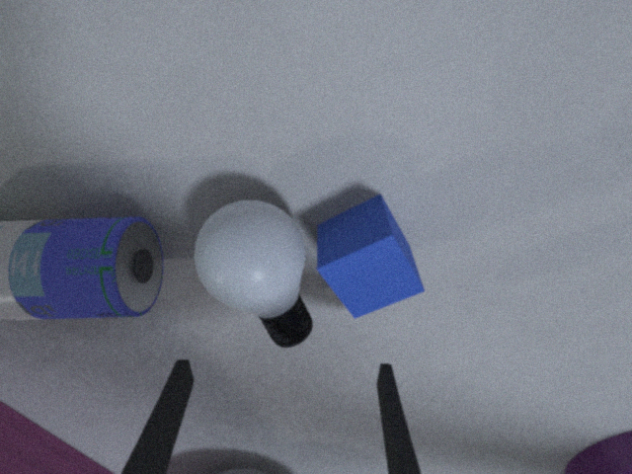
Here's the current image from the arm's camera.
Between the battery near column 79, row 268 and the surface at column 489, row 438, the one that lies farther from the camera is the surface at column 489, row 438.
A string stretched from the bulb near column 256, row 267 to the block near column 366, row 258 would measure 3 cm.
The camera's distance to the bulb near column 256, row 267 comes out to 10 cm.
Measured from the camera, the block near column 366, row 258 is 11 cm away.
